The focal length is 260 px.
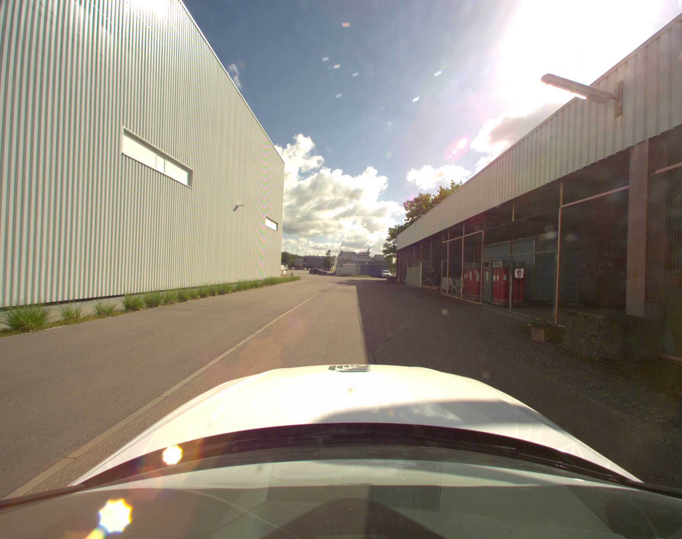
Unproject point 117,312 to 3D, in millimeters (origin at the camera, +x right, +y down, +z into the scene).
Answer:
(-6439, 1249, 7199)

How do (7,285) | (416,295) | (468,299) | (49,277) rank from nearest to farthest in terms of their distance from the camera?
(7,285) < (49,277) < (468,299) < (416,295)

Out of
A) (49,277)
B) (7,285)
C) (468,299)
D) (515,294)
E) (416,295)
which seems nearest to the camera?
(7,285)

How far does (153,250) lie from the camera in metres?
11.5

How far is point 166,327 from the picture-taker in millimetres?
6312

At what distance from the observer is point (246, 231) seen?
21.5 m

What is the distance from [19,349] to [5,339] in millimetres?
1014

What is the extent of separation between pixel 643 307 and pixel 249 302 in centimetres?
1148

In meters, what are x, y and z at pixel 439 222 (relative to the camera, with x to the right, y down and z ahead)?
(5.75, -2.77, 15.65)

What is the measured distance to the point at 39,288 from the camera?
7.38 m

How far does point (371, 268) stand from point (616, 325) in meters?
55.4

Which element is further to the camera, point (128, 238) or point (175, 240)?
point (175, 240)

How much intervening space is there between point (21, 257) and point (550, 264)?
57.2ft

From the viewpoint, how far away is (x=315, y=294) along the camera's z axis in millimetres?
16111

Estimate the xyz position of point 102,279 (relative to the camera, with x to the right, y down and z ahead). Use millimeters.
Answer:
(-8827, 405, 9267)

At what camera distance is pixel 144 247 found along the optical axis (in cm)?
1106

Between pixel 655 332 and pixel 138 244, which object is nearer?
pixel 655 332

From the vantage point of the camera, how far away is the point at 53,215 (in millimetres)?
7649

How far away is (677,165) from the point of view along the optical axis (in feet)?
13.7

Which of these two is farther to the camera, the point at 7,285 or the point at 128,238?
the point at 128,238

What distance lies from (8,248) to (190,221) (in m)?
7.63

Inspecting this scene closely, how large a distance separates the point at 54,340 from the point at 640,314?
10948 millimetres

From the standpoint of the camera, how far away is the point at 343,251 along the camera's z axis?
66.5 meters
